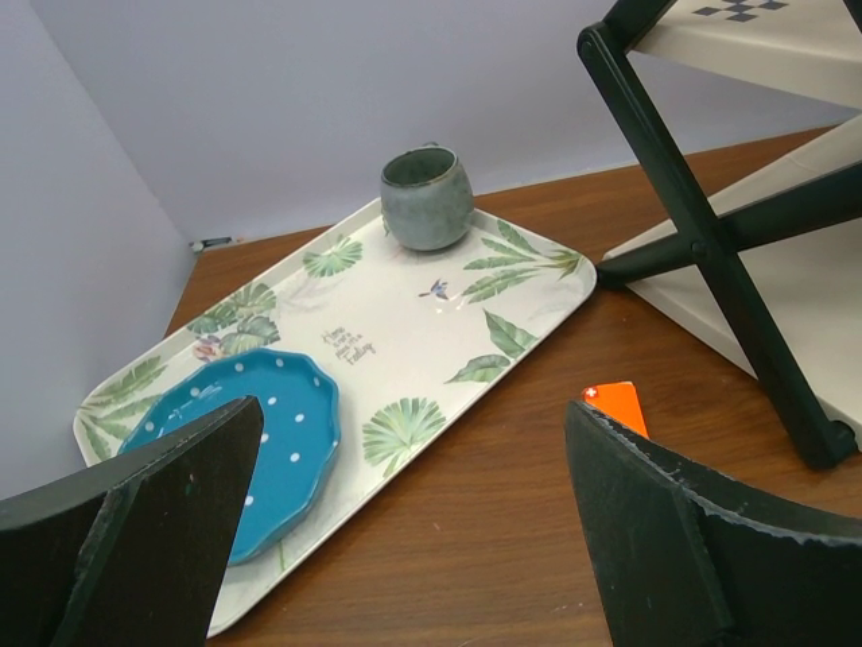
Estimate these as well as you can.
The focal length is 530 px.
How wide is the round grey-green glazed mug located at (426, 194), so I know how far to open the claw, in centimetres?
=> 9.1 cm
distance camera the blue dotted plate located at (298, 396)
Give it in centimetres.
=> 44.5 cm
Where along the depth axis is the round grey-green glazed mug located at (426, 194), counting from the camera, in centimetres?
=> 50.5 cm
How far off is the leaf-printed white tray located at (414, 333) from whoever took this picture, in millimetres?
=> 487 mm
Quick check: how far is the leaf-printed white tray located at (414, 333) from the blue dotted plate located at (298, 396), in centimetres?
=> 11.8 cm
